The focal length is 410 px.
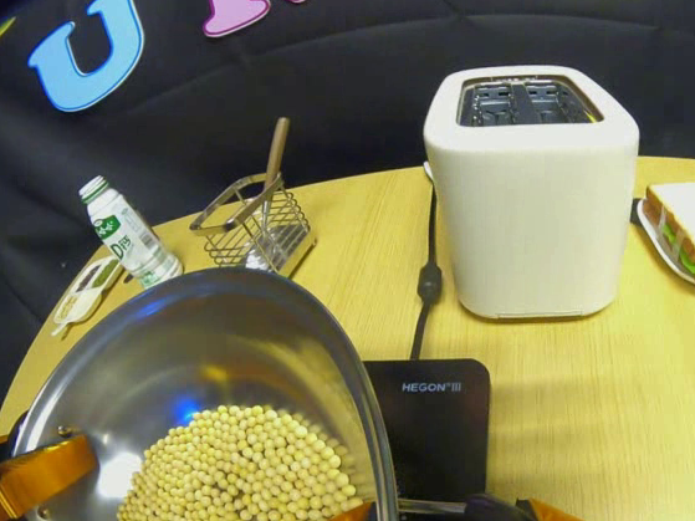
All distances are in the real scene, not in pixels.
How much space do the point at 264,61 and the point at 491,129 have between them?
56.3cm

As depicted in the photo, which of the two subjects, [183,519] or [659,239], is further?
[659,239]

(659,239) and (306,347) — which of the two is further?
(659,239)

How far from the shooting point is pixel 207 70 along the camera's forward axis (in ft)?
2.095

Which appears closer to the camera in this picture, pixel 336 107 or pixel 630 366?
pixel 630 366

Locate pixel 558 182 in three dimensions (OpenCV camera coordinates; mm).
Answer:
(105, -51, 183)

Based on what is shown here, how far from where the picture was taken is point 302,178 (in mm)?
753

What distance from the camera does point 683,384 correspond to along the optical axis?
174 millimetres

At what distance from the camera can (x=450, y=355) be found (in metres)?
0.271

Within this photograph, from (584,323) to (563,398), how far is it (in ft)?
0.233

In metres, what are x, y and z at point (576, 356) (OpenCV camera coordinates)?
(0.152, 0.069, 0.227)

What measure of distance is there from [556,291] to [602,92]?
0.165 meters

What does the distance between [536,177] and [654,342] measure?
15.9 cm

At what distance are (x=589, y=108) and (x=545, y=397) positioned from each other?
21.4cm

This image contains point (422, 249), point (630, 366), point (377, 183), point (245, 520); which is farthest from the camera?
point (377, 183)

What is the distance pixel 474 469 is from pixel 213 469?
0.143 metres

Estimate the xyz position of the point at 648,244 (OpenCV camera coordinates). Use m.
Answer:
(0.259, -0.029, 0.279)

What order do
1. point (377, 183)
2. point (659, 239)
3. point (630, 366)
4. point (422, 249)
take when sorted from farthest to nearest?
point (377, 183) → point (422, 249) → point (659, 239) → point (630, 366)

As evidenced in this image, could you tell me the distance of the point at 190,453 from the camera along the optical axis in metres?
0.200

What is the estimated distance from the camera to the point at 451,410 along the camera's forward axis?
190 mm

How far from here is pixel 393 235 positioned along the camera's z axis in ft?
1.397

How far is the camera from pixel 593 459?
0.167m

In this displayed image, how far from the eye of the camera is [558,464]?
174 mm
